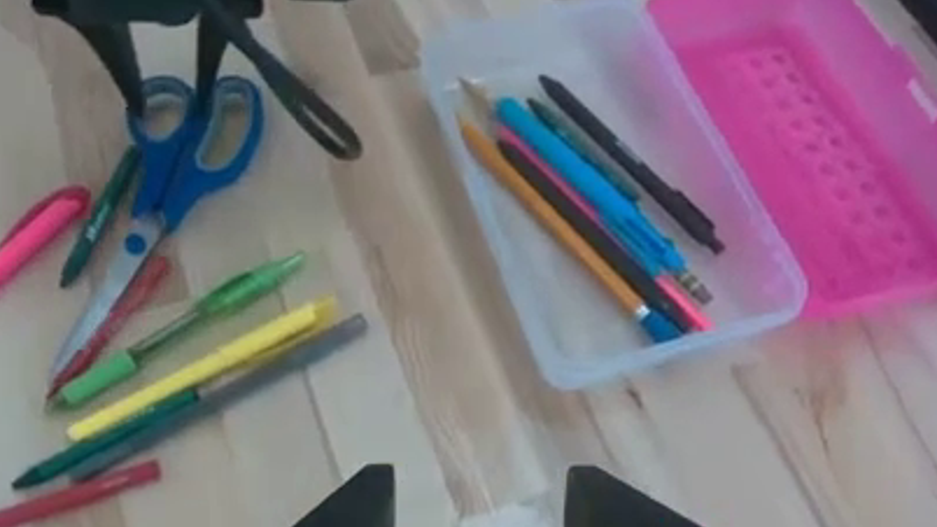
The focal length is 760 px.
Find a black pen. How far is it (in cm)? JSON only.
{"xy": [670, 197], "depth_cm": 39.8}
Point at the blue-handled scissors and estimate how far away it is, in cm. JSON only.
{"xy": [187, 173], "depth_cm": 39.9}
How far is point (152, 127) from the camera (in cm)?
41.8
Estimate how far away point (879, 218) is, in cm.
41.5
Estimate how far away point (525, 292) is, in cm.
35.9
